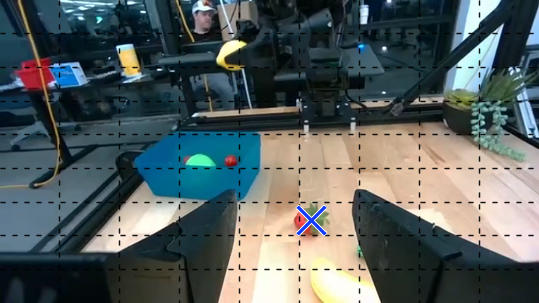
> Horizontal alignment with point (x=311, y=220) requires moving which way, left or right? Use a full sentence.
To center on point (x=311, y=220), the arm must translate right.
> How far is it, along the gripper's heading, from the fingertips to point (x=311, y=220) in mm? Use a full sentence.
Counting only the direction the gripper points, point (x=311, y=220) is ahead of the jaw tips by 188mm.
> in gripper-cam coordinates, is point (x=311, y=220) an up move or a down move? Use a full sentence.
In image space, the end effector points at point (x=311, y=220) after moving down.
